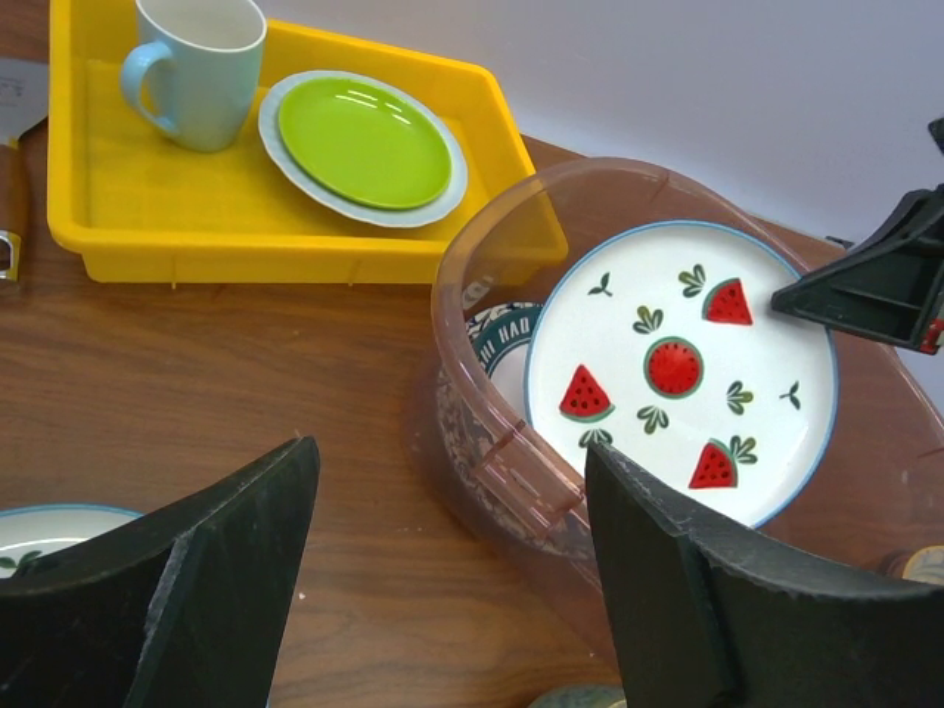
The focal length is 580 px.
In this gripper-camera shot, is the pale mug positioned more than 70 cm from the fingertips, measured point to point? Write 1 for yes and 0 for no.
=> 0
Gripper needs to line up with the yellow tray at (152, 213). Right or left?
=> left
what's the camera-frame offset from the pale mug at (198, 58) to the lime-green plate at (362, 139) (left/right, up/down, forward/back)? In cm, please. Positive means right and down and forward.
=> [8.6, 1.1, 11.6]
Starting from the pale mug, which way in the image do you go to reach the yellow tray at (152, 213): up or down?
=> down
